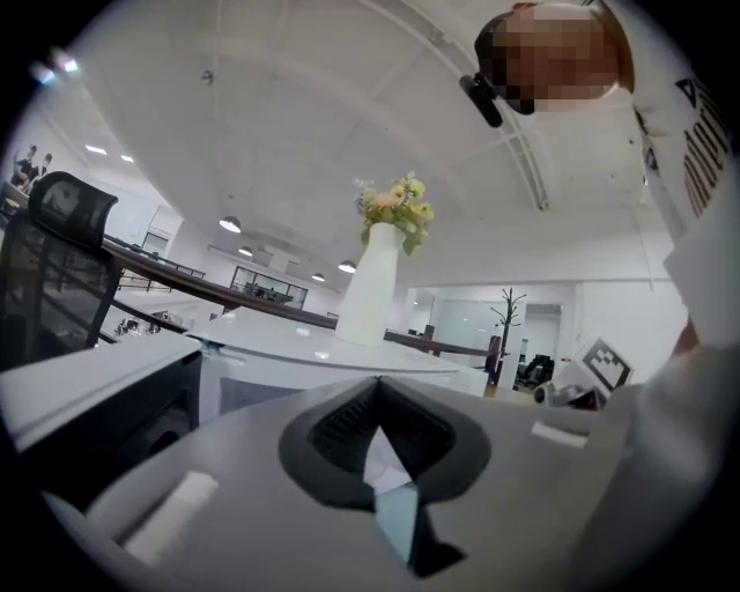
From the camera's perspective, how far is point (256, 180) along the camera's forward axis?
2.786 metres

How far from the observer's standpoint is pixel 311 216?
3.953 metres

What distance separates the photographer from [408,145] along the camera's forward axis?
6.675ft

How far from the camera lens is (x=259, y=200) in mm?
3377

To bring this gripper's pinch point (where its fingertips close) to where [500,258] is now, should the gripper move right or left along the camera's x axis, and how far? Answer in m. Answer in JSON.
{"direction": "right", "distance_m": 2.147}

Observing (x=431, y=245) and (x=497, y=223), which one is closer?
(x=497, y=223)

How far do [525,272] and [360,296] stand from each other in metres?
3.043

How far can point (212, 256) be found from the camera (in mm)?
4735

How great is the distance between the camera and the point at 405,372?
20.3cm

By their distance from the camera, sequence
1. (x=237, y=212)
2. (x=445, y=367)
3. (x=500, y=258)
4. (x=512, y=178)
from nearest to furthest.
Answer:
(x=445, y=367) < (x=512, y=178) < (x=500, y=258) < (x=237, y=212)

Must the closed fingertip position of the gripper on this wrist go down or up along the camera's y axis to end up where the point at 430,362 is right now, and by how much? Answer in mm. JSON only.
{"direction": "down", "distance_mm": 70}

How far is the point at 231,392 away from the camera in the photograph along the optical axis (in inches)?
4.33

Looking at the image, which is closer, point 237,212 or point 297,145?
point 297,145

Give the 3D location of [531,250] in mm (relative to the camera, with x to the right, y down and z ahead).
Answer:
(2487, -692, 2141)

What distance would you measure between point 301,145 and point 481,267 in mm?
3672

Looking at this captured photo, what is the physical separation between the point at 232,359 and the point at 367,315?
223 mm

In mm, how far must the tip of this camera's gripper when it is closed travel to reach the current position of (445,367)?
220

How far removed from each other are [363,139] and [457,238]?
8.234 ft

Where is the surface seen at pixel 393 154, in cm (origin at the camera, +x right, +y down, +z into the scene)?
(31.3, -214.6, 223.7)

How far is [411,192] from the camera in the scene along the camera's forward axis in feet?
1.038

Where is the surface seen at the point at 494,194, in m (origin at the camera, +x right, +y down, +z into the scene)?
(2.081, -1.713, 2.399)

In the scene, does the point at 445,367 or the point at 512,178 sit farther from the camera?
the point at 512,178

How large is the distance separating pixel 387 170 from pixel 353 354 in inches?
126.33

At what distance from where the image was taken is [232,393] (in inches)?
4.34

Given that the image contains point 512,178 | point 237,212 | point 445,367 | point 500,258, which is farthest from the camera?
point 237,212

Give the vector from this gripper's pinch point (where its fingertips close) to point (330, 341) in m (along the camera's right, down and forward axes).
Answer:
(-0.074, 0.019, 0.146)

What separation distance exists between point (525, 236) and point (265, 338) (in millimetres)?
3477
